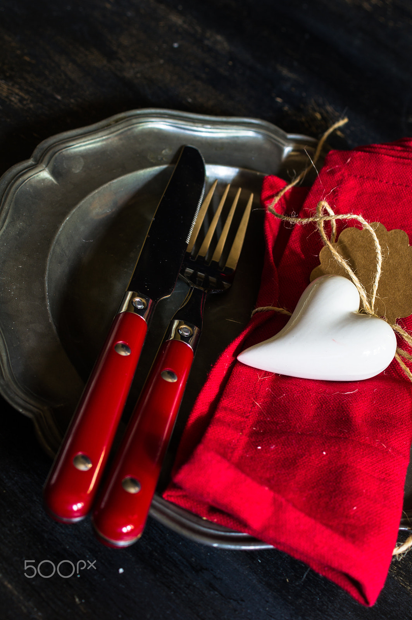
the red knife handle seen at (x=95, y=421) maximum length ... 4.1 in
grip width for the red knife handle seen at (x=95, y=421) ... 0.8 in
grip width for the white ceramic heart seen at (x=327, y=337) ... 2.2 in
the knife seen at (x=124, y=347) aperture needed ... 0.8 in
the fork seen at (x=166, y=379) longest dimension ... 7.6 in
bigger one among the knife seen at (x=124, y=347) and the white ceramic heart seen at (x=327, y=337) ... The knife
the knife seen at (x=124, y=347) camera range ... 10.9 in
